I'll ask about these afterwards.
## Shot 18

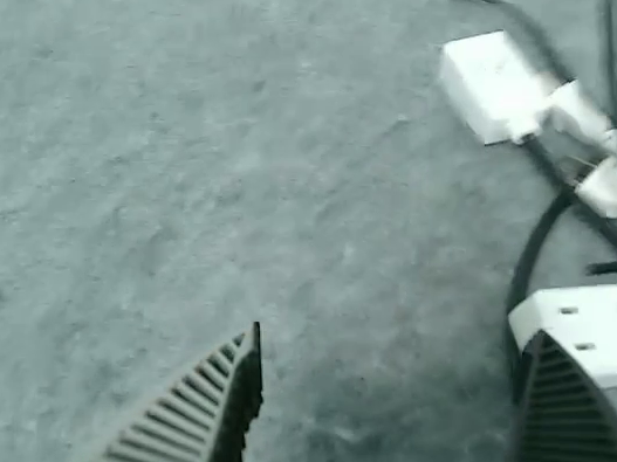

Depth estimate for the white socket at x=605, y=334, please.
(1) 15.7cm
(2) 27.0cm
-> (1) 15.7cm
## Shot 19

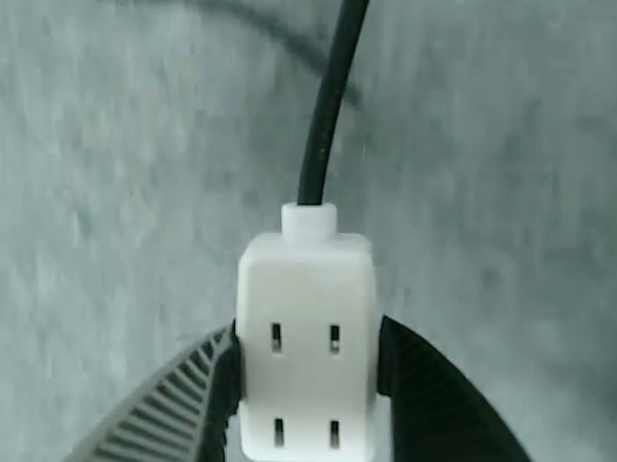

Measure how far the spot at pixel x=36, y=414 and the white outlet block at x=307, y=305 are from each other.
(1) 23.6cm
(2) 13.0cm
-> (1) 23.6cm
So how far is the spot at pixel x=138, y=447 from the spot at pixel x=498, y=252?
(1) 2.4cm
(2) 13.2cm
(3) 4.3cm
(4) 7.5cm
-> (2) 13.2cm
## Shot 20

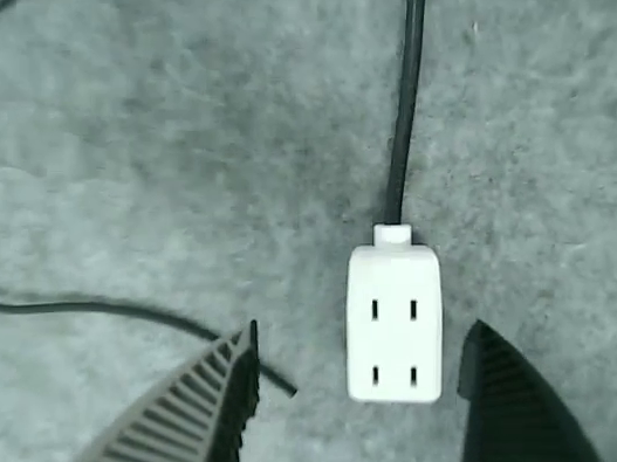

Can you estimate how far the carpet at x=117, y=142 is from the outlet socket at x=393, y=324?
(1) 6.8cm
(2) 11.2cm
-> (2) 11.2cm
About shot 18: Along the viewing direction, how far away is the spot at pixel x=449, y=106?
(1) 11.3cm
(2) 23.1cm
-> (2) 23.1cm
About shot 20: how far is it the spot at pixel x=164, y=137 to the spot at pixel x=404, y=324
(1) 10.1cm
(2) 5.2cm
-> (1) 10.1cm
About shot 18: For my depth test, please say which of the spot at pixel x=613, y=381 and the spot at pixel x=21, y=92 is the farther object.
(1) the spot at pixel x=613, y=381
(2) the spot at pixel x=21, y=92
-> (2) the spot at pixel x=21, y=92
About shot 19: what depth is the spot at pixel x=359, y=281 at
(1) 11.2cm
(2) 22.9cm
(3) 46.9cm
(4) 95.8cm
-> (1) 11.2cm
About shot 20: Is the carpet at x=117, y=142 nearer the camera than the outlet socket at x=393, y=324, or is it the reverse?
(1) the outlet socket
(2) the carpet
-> (1) the outlet socket
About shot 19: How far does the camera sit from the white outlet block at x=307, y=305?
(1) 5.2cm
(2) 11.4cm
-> (2) 11.4cm
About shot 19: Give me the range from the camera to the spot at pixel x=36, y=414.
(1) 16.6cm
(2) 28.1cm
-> (2) 28.1cm
